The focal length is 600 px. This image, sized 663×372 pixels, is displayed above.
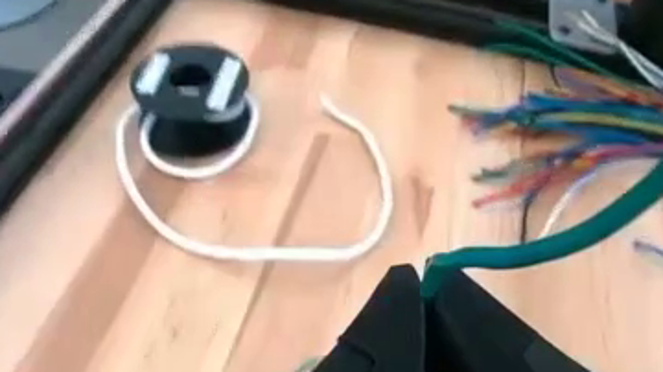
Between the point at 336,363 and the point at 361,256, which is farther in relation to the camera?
the point at 361,256

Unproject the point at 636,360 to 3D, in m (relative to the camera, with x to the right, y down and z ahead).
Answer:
(0.152, 0.087, 0.287)

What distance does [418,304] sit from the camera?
8.6 centimetres

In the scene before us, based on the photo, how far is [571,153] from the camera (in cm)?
36.9

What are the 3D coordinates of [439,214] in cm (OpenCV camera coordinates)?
(6.2, 1.6, 34.0)

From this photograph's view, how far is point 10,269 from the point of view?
11.89 inches

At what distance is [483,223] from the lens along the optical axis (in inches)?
13.29

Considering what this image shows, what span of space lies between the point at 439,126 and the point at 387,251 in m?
0.107

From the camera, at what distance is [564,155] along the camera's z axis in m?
0.369

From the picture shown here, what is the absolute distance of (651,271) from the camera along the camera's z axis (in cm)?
32.2

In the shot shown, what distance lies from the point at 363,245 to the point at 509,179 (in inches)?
4.16

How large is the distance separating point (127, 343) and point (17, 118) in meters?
0.153

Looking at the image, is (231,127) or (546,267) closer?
(546,267)

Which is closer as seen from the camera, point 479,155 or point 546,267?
point 546,267

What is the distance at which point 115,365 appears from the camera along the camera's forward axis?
273mm

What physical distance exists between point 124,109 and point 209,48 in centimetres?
6.6

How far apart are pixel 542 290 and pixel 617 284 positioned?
0.044 metres

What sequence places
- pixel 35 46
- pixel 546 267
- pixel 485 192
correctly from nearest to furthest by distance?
1. pixel 546 267
2. pixel 485 192
3. pixel 35 46

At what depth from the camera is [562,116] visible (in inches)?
15.05

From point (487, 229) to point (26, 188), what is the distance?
0.839 ft

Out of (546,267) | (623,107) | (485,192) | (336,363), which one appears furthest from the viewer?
(623,107)

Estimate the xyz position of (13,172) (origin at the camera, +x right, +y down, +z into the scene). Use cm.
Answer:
(-16.8, -0.7, 32.4)

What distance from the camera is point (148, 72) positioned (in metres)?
0.353
